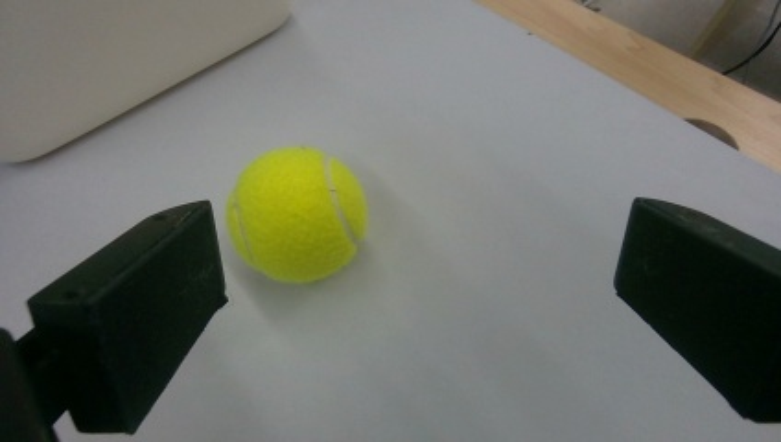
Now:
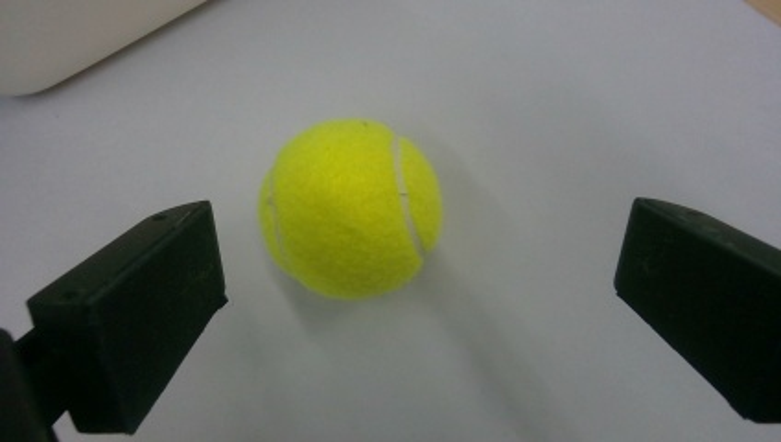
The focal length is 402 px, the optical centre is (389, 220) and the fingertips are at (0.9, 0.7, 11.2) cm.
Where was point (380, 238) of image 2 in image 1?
[317, 220]
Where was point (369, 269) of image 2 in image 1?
[311, 246]
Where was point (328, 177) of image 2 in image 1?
[277, 180]
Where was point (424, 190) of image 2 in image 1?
[349, 188]
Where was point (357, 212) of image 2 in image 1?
[299, 202]
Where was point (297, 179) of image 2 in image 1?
[254, 184]
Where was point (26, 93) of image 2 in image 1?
[27, 158]
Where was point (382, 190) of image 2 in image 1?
[316, 187]
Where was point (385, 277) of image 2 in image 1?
[324, 253]
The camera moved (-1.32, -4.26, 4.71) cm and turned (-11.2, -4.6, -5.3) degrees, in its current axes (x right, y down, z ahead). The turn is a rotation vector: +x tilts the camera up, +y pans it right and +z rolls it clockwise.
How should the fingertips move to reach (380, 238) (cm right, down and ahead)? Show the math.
Match in image 1: (317, 220)
Lens distortion: small
Without the rotation = (317, 220) rotated by (11.2, 4.6, 5.3) degrees = (353, 136)
Disparity in y = 136 - 238 = -102 px
Pixels from centre = 136 - 220 = -84 px
Depth = (focal length * move down - pixels from centre * move ahead) / disparity = (402 * (-4.26) - (-84) * 4.71) / (-102) = (-1712.52 - (-395.64)) / (-102) = -1316.88 / (-102) = 12.9 cm
Right of the camera = (x - centre x) * depth / focal length = (380 - 389) * 12.9 / 402 = -0.3 cm
Down from the camera = (y - centre y) * depth / focal length = (238 - 220) * 12.9 / 402 = 0.6 cm
From the fingertips = (right, down, depth) - fingertips = (-0.3, 0.6, 12.9) - (0.9, 0.7, 11.2) = (-1.2, -0.1, 1.7) cm
Is that point where the fingertips would close? no
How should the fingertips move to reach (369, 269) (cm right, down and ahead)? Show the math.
Match in image 1: (311, 246)
Lens distortion: small
Without the rotation = (311, 246) rotated by (11.2, 4.6, 5.3) degrees = (345, 161)
Disparity in y = 161 - 269 = -108 px
Pixels from centre = 161 - 220 = -59 px
Depth = (focal length * move down - pixels from centre * move ahead) / disparity = (402 * (-4.26) - (-59) * 4.71) / (-108) = (-1712.52 - (-277.89)) / (-108) = -1434.63 / (-108) = 13.3 cm
Right of the camera = (x - centre x) * depth / focal length = (369 - 389) * 13.3 / 402 = -0.7 cm
Down from the camera = (y - centre y) * depth / focal length = (269 - 220) * 13.3 / 402 = 1.6 cm
From the fingertips = (right, down, depth) - fingertips = (-0.7, 1.6, 13.3) - (0.9, 0.7, 11.2) = (-1.6, 0.9, 2.1) cm
Is that point where the fingertips would close? no
